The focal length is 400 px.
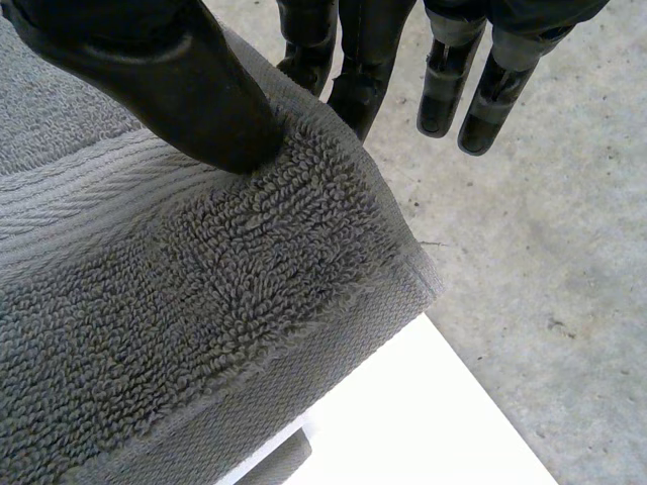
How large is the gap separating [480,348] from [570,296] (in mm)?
109

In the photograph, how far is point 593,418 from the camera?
39.8 centimetres

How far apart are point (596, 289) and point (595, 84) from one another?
0.695 ft

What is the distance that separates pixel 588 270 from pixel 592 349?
80 mm

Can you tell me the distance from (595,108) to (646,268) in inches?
6.62

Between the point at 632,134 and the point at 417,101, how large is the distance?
227 millimetres

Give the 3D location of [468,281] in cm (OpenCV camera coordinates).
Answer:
(17.2, 4.9, 46.1)

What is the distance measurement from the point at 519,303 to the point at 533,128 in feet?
0.633

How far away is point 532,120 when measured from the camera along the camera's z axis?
43.5cm

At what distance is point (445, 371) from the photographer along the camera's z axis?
408mm

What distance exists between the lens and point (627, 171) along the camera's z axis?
0.393 metres

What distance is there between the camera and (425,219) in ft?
1.599

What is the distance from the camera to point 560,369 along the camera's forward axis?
16.27 inches

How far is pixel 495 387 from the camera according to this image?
1.450ft

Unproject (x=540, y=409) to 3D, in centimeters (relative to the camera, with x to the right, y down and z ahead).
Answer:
(23.5, 18.2, 42.1)

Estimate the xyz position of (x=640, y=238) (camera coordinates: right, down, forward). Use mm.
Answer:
(314, 0, 386)

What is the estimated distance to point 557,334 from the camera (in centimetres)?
41.6

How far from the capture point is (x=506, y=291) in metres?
0.441
